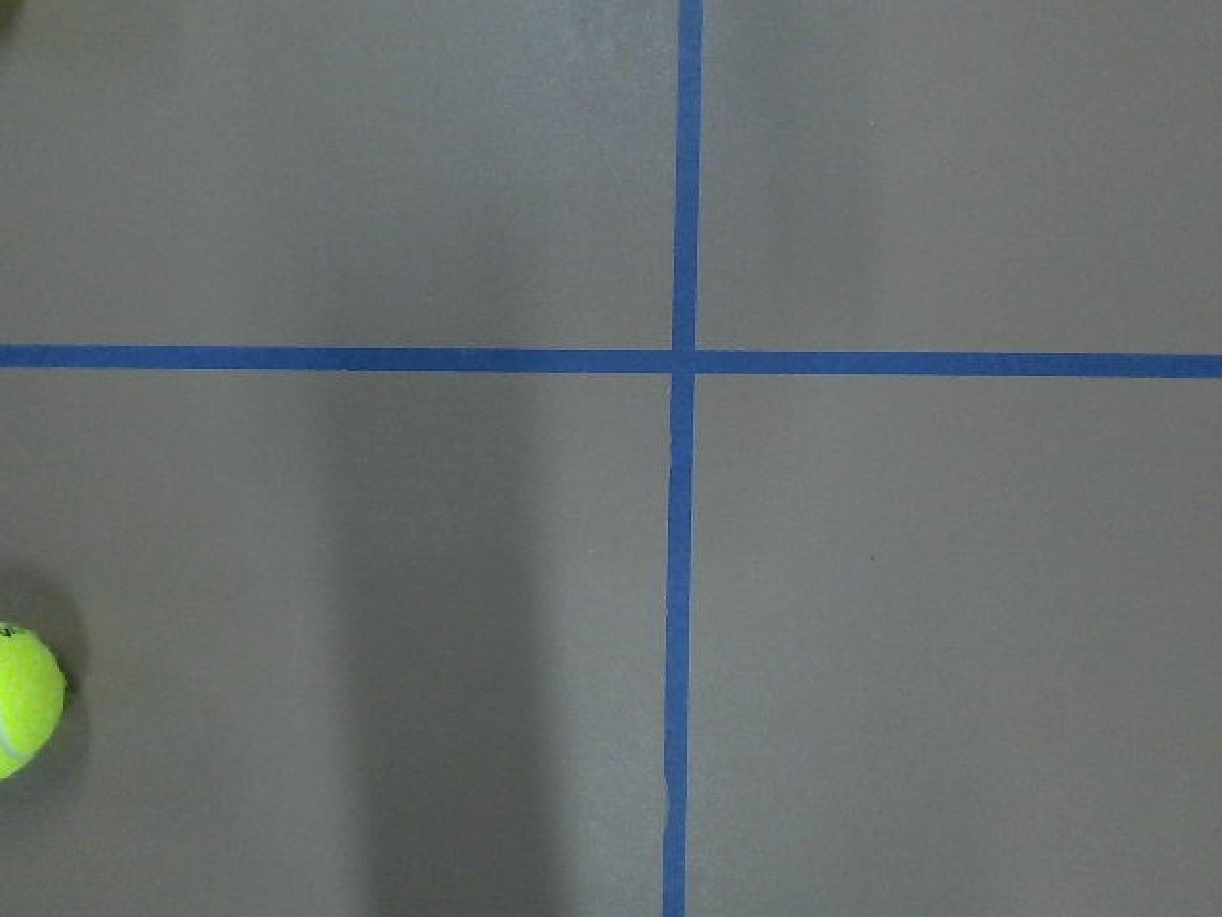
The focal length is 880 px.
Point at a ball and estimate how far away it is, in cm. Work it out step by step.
Location: (31, 677)
Opposite edges: (32, 633), (32, 759)
Apparent span = 759 − 633 = 126 px
Actual span ≈ 5.1 cm
Distance = focal length × actual span / apparent span = 880 × 5.1 / 126 = 35.6 cm
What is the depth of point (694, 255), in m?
0.384
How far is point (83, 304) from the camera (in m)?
0.392
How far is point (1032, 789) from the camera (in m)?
0.385
